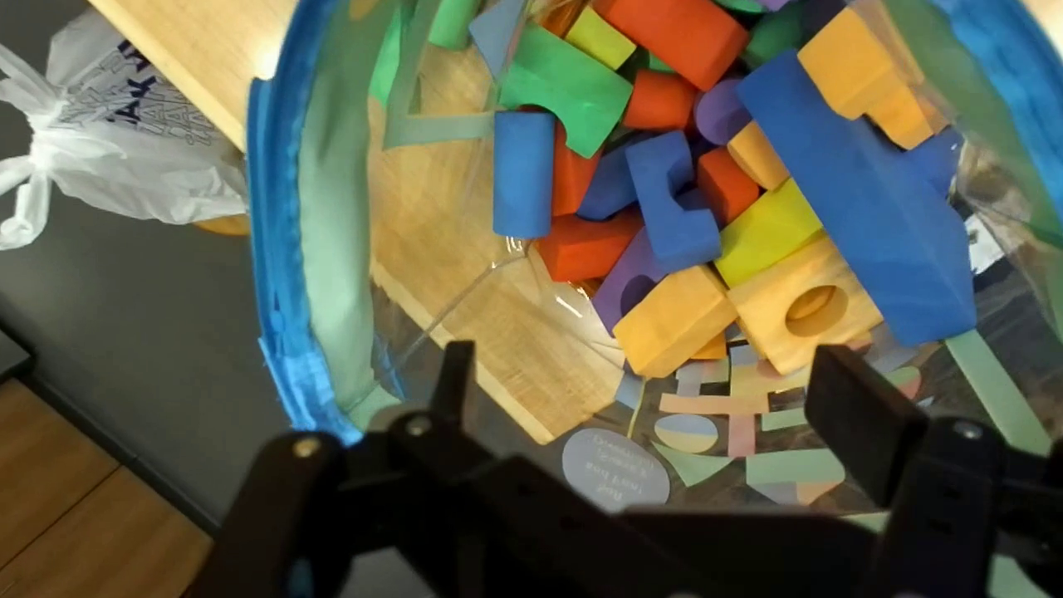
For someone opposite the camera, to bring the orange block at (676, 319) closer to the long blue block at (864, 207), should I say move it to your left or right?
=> Left
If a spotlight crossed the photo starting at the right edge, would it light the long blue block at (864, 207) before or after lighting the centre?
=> Before
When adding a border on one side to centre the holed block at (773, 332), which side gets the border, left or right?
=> Right
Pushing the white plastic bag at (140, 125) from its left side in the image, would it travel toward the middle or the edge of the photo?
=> The middle
